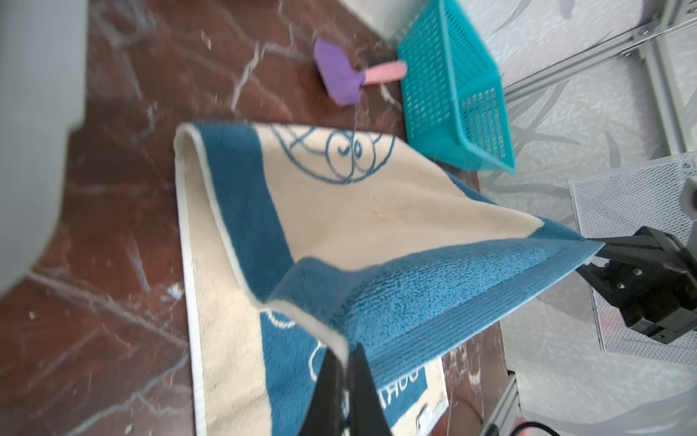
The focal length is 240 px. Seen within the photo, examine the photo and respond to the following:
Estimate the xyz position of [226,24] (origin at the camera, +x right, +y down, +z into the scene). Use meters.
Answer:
(-0.116, -0.174, 0.236)

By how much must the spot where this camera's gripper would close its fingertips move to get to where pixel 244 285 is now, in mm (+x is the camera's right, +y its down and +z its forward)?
(-85, 3, 111)

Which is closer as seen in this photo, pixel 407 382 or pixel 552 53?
pixel 407 382

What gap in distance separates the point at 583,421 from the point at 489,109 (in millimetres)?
746

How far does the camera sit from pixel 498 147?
603mm

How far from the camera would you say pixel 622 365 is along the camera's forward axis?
54.7cm

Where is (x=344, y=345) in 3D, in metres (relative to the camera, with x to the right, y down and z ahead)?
(-0.001, 0.043, 0.088)

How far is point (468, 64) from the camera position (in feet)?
1.846

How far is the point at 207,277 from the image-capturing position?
0.638 ft

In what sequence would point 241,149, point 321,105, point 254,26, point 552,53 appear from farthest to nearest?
point 552,53
point 321,105
point 254,26
point 241,149

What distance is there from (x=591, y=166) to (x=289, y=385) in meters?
0.785

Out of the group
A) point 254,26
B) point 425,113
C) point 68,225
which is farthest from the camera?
point 425,113

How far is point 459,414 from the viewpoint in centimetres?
44.4

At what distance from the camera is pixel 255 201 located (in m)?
0.221

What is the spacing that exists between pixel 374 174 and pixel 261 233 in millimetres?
167

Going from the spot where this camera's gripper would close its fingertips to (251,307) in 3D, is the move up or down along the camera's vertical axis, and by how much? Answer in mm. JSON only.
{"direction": "down", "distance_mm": 24}

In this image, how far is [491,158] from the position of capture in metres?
0.440

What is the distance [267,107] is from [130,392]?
239 millimetres

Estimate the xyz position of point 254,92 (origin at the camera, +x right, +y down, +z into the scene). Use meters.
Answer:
(-0.094, -0.118, 0.247)

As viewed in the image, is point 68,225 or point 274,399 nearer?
point 68,225

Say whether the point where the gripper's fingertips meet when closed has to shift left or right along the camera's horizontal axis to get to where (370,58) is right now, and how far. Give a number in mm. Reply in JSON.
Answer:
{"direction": "right", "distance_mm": 41}

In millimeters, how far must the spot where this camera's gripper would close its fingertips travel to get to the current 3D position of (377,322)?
20

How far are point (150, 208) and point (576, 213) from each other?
2.401ft

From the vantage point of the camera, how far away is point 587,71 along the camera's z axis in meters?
0.594

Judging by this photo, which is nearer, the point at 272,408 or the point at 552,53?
the point at 272,408

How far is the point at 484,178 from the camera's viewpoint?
0.755 m
